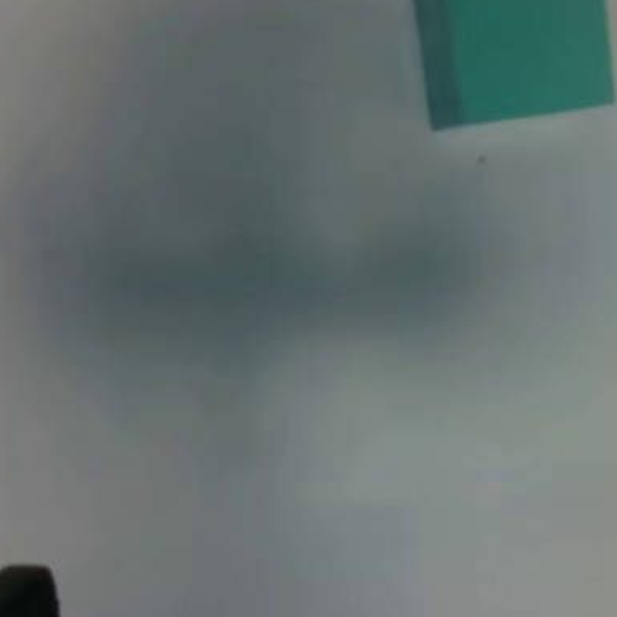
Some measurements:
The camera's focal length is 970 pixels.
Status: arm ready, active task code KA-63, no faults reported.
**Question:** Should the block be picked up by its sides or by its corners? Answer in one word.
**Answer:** Sides

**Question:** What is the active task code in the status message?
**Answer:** The active task code is KA-63.

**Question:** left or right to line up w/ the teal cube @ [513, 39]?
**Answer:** Right

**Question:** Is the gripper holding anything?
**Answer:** No, nothing can be seen in the gripper's grasp.

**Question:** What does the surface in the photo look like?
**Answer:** Plain, smooth and pale grey

